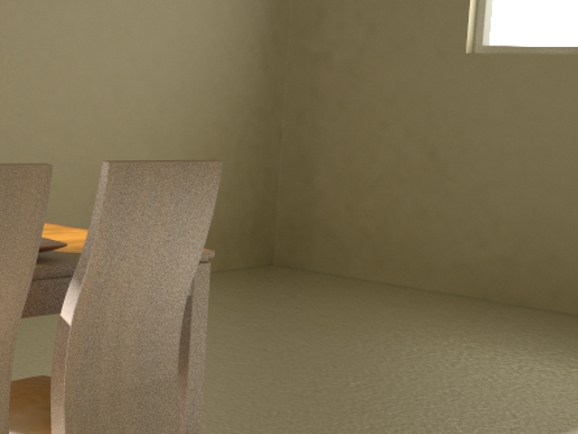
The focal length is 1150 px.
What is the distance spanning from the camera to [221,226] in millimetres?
7839

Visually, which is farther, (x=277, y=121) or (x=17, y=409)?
(x=277, y=121)

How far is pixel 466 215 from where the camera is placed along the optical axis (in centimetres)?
749

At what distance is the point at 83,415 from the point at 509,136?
546 centimetres

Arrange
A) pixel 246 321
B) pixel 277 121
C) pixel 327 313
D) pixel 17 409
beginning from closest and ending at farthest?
pixel 17 409, pixel 246 321, pixel 327 313, pixel 277 121

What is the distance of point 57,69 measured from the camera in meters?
6.47

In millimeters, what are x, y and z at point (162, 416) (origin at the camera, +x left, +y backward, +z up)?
(266, -2407, -418)

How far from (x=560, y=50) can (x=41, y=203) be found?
5771 millimetres

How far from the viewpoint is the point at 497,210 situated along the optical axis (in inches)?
290

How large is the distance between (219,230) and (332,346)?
7.64ft

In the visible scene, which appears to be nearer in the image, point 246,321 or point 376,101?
point 246,321

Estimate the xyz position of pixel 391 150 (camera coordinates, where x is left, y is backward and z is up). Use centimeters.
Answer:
(-67, -779, 44)

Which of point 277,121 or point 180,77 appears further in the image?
point 277,121

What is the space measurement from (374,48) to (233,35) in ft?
3.08

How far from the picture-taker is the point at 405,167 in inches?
304

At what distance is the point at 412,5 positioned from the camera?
25.1 feet

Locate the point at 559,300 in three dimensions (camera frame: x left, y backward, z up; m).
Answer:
(-1.60, -7.16, -0.50)

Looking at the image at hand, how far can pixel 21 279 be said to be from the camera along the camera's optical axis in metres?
1.91

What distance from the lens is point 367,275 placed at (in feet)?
26.0

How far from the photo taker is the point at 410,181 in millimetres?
7711

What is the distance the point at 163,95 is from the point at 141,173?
202 inches

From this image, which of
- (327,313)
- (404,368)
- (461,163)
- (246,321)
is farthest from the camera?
(461,163)

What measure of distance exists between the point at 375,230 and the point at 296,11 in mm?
1648
